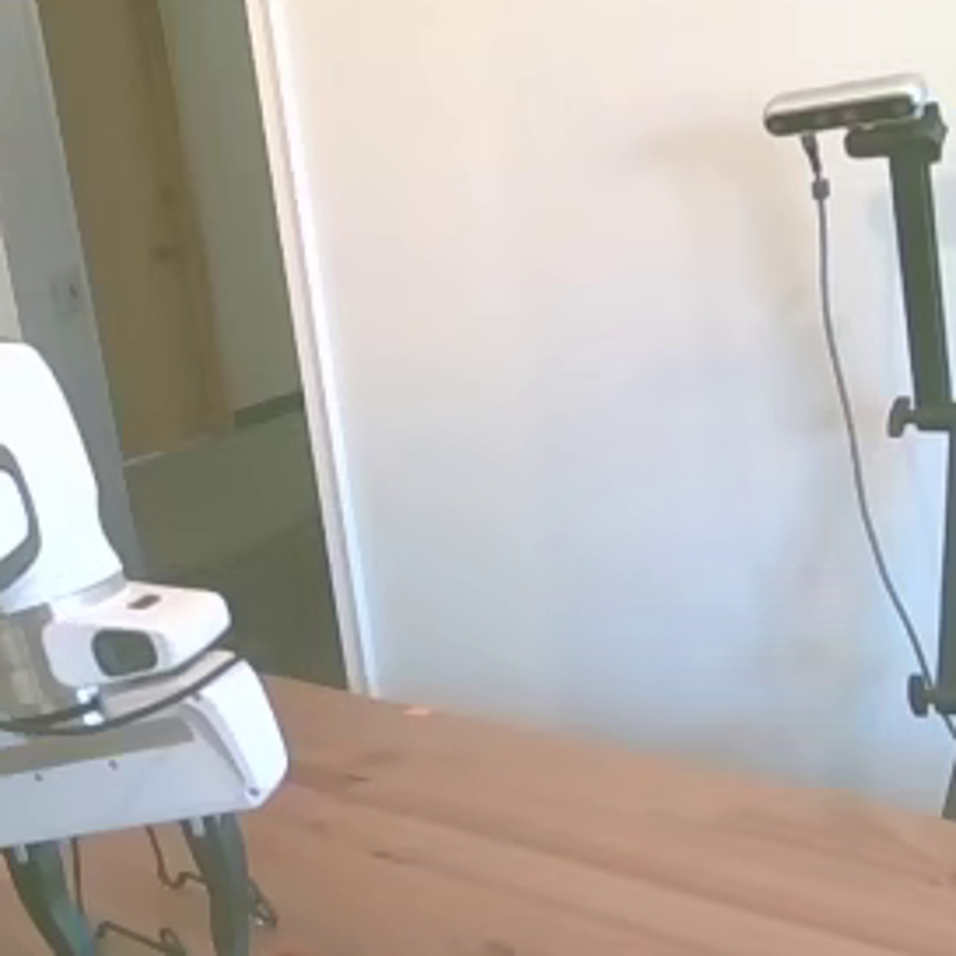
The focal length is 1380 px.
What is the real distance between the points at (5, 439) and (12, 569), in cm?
6.6
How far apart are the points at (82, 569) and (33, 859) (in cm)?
16.9
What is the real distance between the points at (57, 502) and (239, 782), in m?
0.16
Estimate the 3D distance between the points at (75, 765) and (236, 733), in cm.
9.5
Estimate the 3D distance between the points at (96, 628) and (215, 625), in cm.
5.9
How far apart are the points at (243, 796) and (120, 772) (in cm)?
6.6
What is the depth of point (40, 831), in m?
0.71
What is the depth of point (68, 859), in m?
0.74
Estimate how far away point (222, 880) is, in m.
0.70
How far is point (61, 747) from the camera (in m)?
0.70
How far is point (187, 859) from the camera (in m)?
0.70
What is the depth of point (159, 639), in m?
0.65
